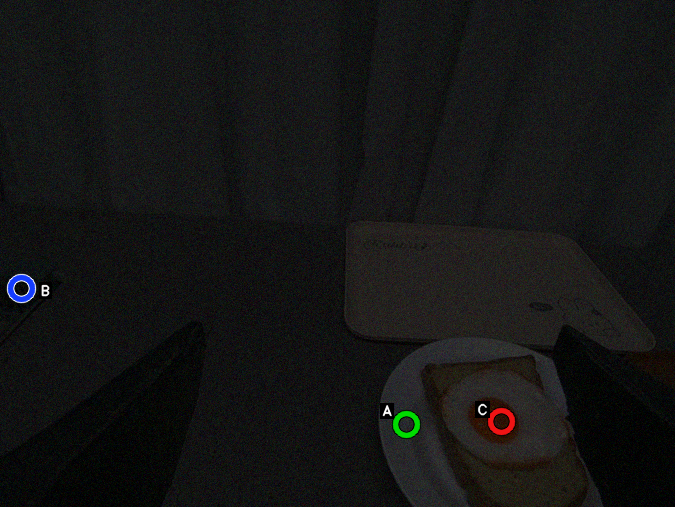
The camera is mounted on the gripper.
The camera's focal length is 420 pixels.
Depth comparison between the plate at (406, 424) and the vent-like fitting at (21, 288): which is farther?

vent-like fitting

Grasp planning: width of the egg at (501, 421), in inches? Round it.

4

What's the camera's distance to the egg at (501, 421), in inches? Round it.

14

